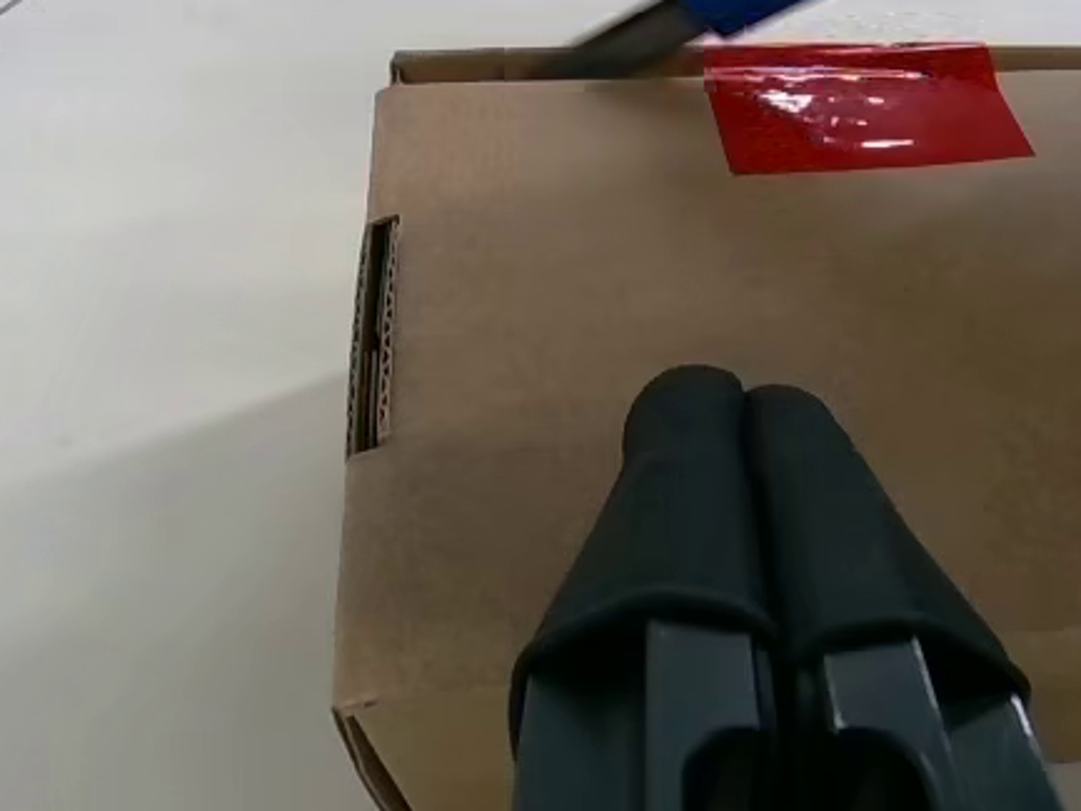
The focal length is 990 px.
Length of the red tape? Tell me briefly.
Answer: Looks like 4 cm.
